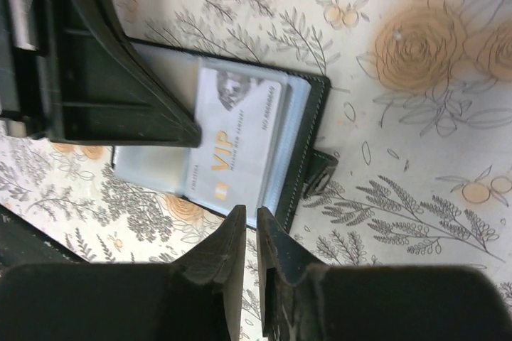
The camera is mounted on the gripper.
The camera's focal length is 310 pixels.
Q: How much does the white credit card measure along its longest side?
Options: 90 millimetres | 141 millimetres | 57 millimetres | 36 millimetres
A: 90 millimetres
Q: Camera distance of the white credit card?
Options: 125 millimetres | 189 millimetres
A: 189 millimetres
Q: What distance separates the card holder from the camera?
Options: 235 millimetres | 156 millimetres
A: 235 millimetres
